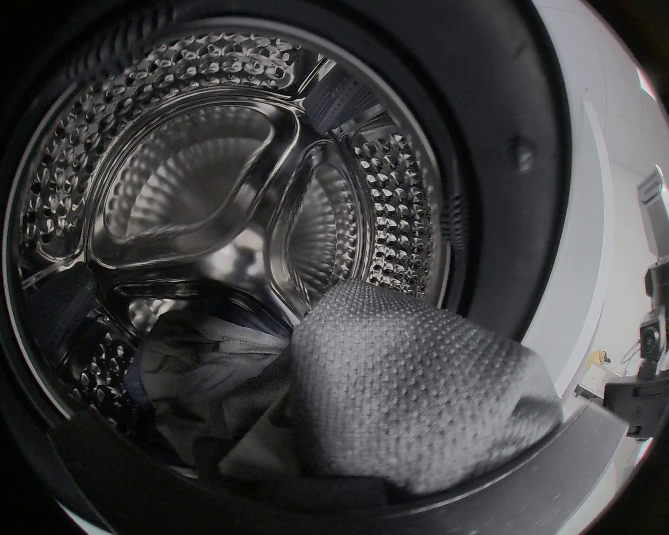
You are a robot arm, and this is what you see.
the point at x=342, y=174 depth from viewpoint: 31.9 cm
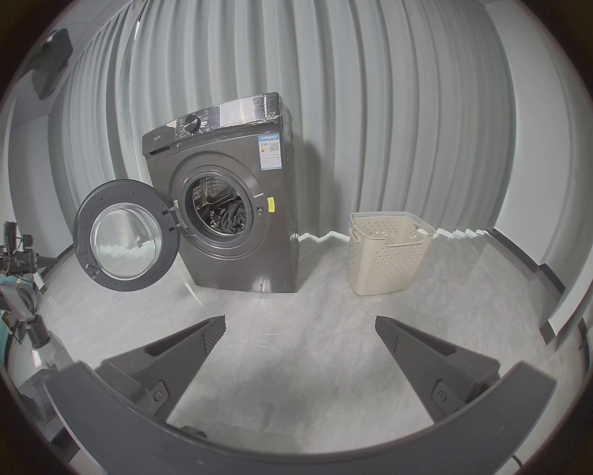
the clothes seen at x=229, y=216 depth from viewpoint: 72.6 cm
